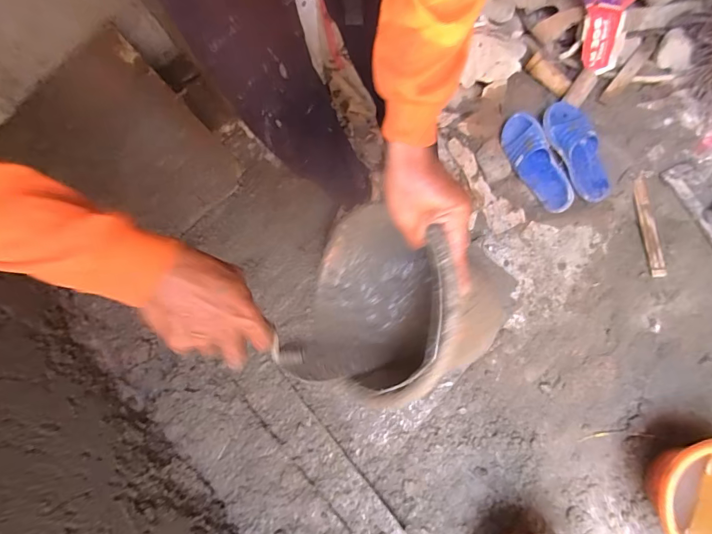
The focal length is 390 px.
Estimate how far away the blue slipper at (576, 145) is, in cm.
107.6
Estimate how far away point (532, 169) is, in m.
1.038
